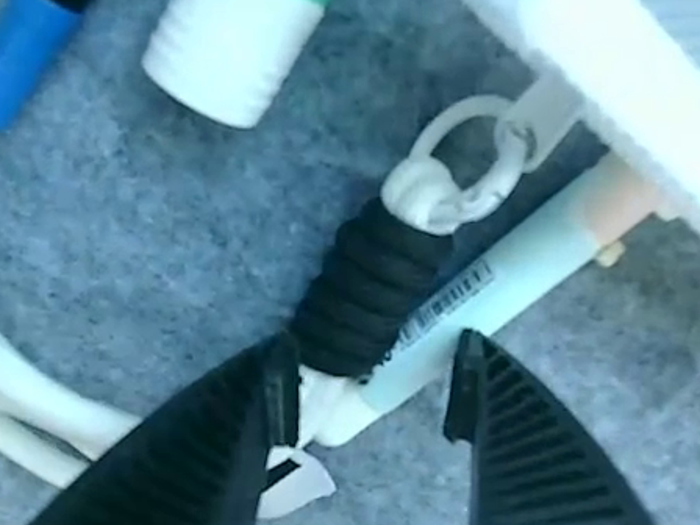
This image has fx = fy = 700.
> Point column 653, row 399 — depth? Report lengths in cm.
Estimated at 13.7 centimeters.
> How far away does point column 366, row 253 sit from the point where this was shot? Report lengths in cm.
Roughly 11.7 centimeters.
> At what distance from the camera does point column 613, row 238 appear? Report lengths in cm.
Somewhere near 11.7 centimeters.
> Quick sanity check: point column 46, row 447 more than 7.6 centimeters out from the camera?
yes
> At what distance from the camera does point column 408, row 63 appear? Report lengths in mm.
Maybe 112 millimeters.
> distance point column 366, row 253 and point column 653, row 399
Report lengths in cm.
My estimate is 6.5 centimeters.
